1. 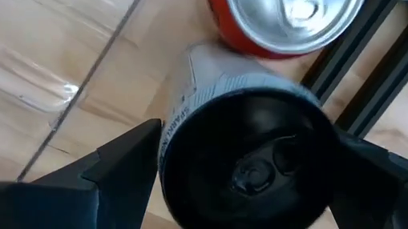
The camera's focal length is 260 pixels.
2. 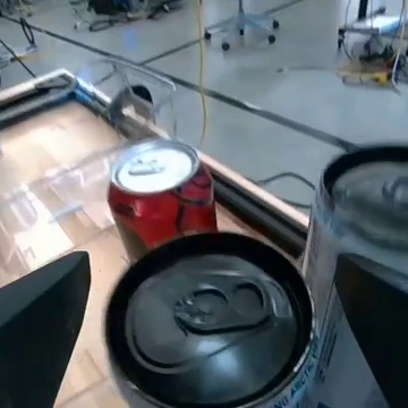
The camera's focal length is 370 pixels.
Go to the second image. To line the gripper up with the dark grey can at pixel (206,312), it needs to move 3 mm left.
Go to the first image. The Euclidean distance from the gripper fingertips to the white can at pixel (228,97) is 35 mm.
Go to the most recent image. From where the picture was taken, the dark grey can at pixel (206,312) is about 97 mm away.
